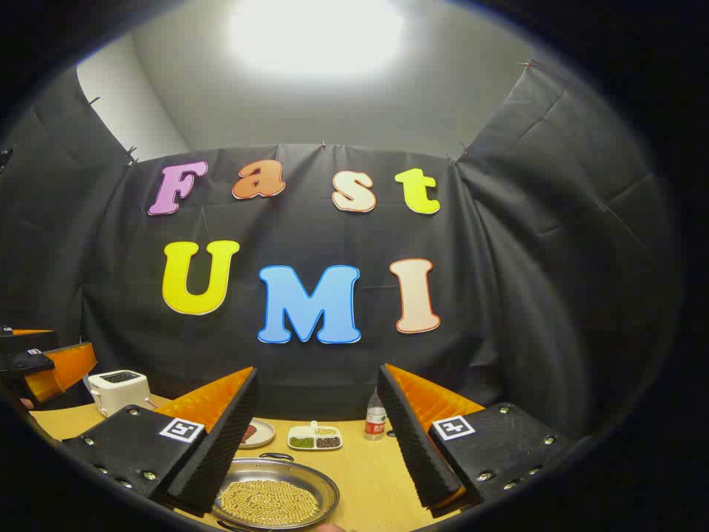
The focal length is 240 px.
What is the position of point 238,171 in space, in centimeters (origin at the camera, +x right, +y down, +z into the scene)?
(-51.0, -50.1, 90.9)

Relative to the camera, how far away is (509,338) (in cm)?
66.0

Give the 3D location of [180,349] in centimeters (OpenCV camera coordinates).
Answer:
(-63.2, 35.5, 65.6)

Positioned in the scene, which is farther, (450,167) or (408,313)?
(450,167)

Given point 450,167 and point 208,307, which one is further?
point 450,167

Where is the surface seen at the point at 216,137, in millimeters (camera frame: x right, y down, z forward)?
(-1463, -1667, 1954)

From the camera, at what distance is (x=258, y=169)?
93.1 cm

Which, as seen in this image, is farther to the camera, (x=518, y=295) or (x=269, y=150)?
(x=269, y=150)

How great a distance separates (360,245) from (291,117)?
1957 millimetres

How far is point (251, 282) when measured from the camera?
2.579 feet

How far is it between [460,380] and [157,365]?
117.4 cm

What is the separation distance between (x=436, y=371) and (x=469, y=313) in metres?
0.271

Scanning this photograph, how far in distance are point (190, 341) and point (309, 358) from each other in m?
0.448

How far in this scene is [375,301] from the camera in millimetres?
828

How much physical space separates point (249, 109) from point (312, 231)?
1951 millimetres

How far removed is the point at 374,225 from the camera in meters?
0.917

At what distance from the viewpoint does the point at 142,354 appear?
59.2 cm

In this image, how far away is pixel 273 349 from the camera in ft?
2.405

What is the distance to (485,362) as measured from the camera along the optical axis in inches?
28.00

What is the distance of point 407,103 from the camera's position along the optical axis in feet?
5.510

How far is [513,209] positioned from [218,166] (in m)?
1.276
